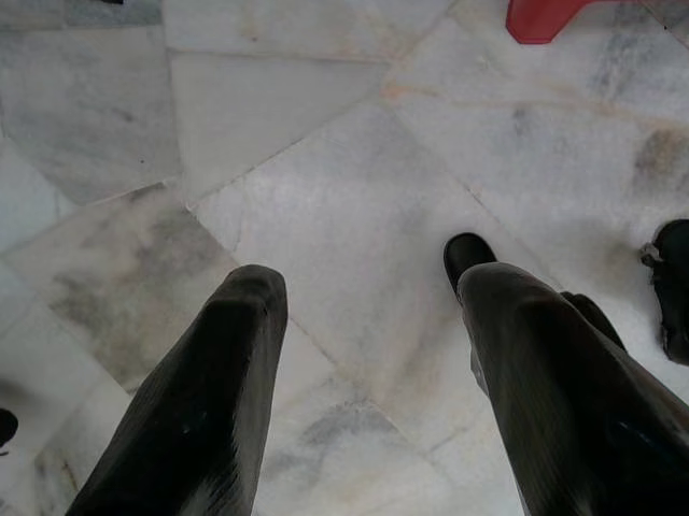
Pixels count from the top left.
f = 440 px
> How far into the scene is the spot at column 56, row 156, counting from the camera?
approximately 72.0 centimeters
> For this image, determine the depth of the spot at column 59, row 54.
approximately 70.1 centimeters
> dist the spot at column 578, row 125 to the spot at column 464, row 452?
approximately 51.2 centimeters
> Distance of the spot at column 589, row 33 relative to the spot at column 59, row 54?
approximately 80.7 centimeters
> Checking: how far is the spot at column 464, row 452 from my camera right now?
approximately 67.4 centimeters
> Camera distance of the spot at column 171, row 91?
approximately 67.7 centimeters
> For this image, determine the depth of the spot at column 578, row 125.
approximately 61.4 centimeters
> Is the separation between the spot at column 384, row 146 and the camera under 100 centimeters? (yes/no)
yes
